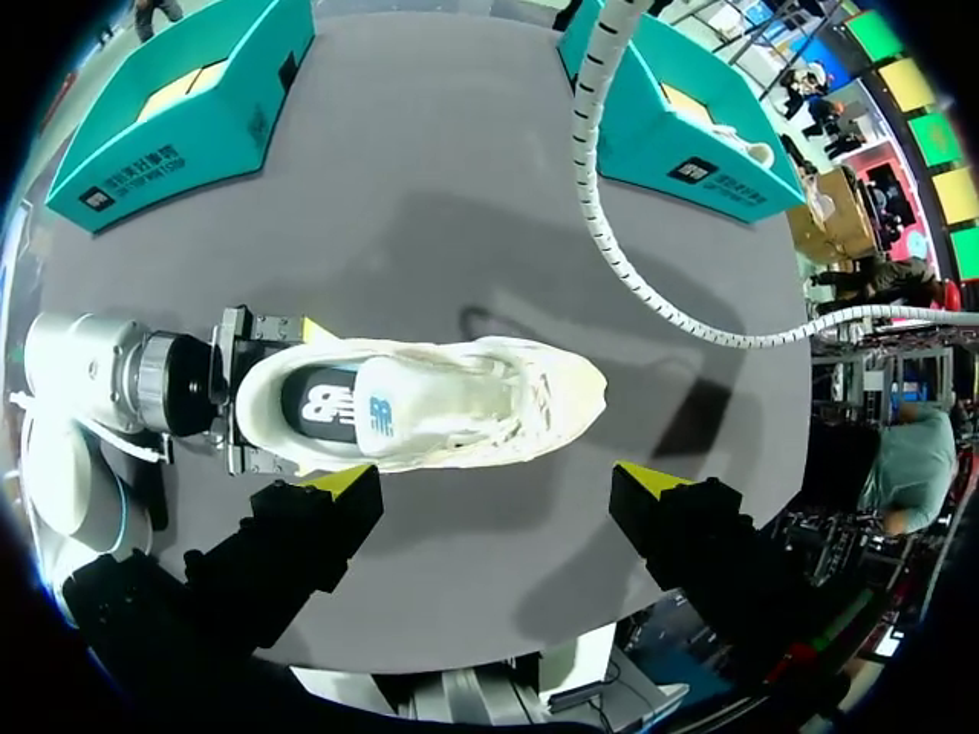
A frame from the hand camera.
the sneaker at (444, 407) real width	0.081 metres
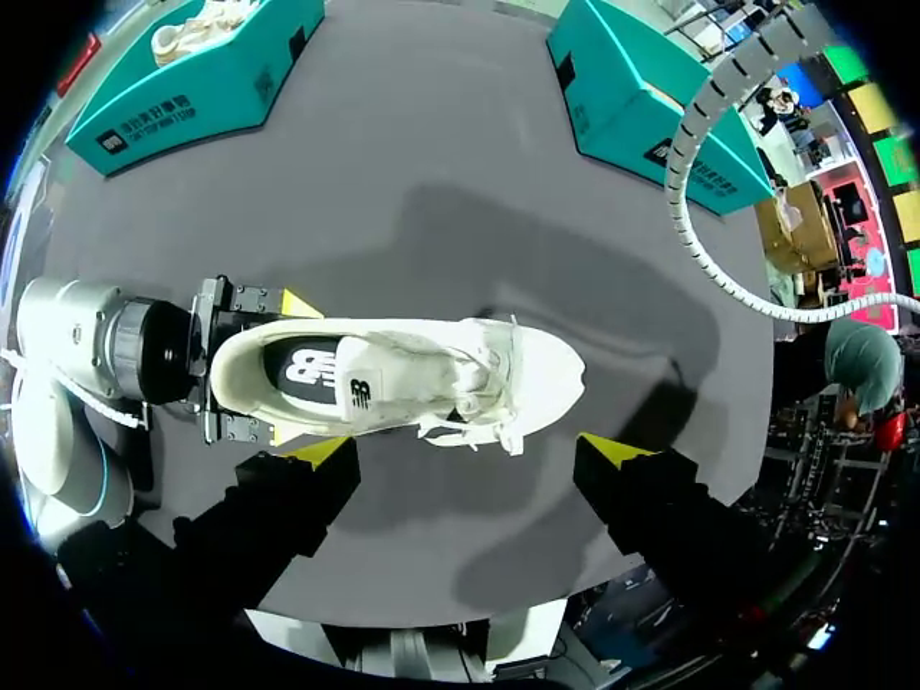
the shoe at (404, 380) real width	0.069 metres
